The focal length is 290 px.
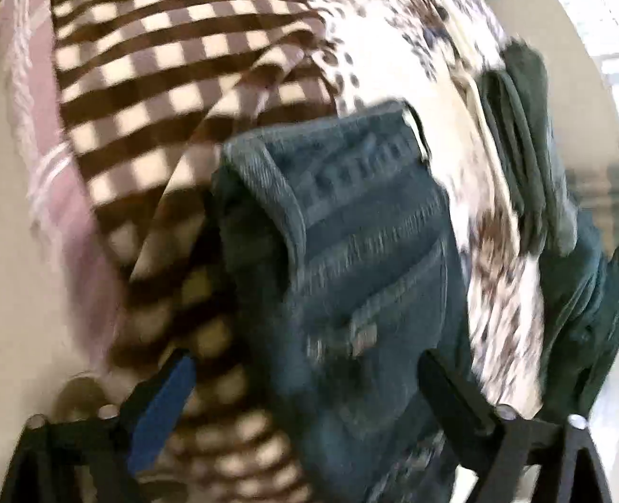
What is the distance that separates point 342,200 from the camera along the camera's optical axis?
5.91 inches

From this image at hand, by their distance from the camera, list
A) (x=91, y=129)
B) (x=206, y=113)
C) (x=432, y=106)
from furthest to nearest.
1. (x=432, y=106)
2. (x=206, y=113)
3. (x=91, y=129)

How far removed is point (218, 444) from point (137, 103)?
205 millimetres

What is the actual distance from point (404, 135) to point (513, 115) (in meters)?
0.288

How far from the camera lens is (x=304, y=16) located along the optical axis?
0.171 meters

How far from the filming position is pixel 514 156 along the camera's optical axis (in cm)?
34.1

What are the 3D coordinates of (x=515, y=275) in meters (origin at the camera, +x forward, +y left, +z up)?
(0.474, -0.411, -0.042)

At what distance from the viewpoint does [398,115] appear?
0.598 ft

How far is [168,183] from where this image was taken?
0.438 feet

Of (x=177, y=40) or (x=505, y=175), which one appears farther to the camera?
(x=505, y=175)

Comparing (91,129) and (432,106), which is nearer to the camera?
(91,129)

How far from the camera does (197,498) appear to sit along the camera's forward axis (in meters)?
0.133

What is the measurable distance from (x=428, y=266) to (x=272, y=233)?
0.126 metres

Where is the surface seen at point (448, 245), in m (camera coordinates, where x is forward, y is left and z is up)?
(0.217, -0.112, 0.006)

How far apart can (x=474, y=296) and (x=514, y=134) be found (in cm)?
24.6

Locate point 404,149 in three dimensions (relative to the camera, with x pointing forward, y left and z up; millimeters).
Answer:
(182, -64, 69)

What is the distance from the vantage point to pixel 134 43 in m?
0.117

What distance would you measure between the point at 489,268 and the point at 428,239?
0.258 meters

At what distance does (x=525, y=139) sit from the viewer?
1.029 feet

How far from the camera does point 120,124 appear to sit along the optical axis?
120mm

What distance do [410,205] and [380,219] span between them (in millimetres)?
32

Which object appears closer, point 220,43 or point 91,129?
point 91,129

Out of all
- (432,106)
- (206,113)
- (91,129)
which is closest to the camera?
(91,129)
